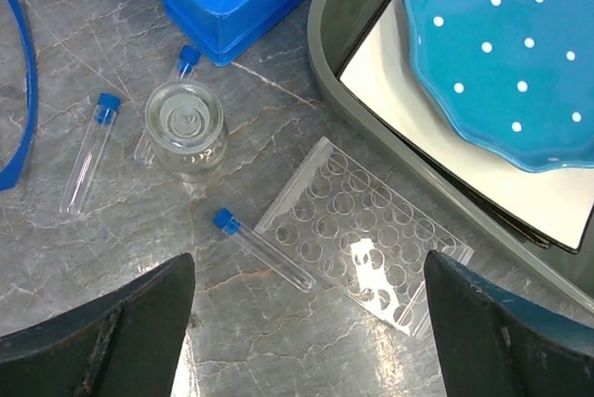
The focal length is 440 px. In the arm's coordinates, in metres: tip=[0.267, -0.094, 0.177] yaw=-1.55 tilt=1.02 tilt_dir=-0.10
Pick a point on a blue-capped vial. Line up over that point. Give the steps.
Blue-capped vial: pixel (264, 251)
Going straight down, the gripper lands at: (269, 265)
Offset right in the picture ≈ -0.004 m
Offset up in the picture ≈ 0.009 m
Picture right, in the arm's axes = (cos(yaw), sin(yaw)) = (cos(-1.55), sin(-1.55)) = (0.021, -1.000)
Picture up, in the arm's axes = (-sin(yaw), cos(yaw)) = (1.000, 0.021)
Move = offset right * picture right + offset up * picture up = -0.004 * (0.021, -1.000) + 0.009 * (1.000, 0.021) = (0.009, 0.004) m
New position = tip + move = (0.267, -0.094) + (0.009, 0.004) = (0.276, -0.090) m
Length of the move = sqrt(0.009^2 + 0.004^2) = 0.010 m
Lined up already (within 0.02 m)? 0.010 < 0.02, so yes
